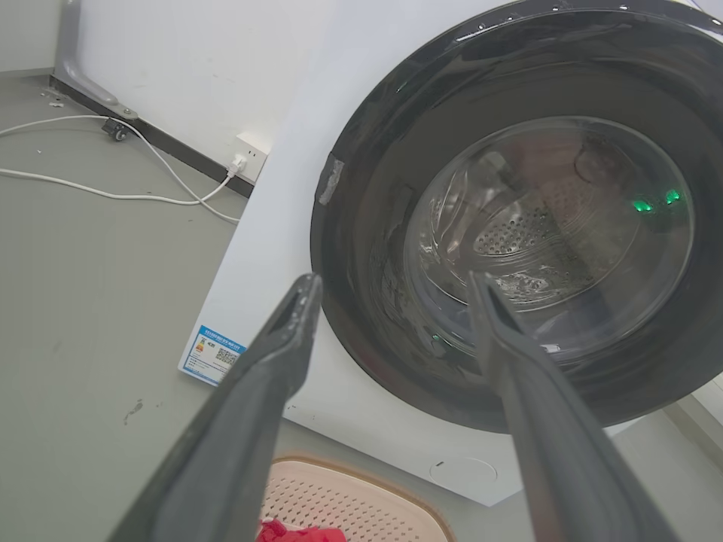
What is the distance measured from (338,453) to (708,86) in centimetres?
72.4

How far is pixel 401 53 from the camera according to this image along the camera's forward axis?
1.081 ft

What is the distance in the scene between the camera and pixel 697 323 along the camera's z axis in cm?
38.2

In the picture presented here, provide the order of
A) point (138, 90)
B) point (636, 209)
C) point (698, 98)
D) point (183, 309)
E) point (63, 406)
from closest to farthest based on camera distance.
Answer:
point (698, 98) → point (636, 209) → point (63, 406) → point (183, 309) → point (138, 90)

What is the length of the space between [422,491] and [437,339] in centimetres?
38.9

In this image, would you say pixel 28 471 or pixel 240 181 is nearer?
pixel 28 471

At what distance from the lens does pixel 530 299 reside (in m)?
0.494

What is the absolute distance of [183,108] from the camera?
1.093 metres

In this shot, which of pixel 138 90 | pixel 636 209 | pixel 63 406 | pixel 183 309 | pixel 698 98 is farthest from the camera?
pixel 138 90

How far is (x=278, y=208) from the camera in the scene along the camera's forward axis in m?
0.443

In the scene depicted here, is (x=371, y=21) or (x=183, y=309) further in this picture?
(x=183, y=309)

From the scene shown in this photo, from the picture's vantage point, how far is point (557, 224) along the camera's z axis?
43.3cm

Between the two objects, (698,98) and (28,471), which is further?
(28,471)

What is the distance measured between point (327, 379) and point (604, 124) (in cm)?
49.9

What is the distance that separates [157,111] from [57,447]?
3.052ft

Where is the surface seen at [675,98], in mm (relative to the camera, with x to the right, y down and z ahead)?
(270, -149, 279)

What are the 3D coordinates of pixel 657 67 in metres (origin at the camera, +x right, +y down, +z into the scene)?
(0.246, -0.171, 0.271)

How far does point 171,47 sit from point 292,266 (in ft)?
2.888

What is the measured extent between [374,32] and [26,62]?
1.100 meters

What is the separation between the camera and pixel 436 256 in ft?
1.579

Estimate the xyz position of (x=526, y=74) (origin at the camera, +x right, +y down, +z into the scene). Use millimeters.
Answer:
(143, -171, 299)

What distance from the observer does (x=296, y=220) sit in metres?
0.447

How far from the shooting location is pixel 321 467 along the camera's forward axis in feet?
1.601
